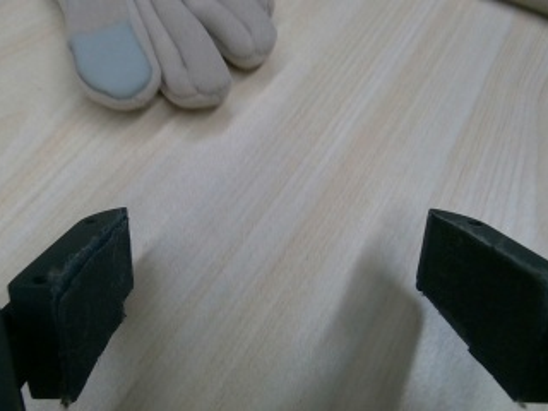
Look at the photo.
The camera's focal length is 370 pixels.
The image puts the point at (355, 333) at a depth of 10.3 centimetres.
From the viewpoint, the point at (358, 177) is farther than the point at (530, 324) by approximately 5.8 centimetres.
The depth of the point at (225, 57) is 13.5 centimetres.
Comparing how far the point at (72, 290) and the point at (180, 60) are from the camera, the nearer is the point at (72, 290).
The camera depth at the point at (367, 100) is 14.0 centimetres.
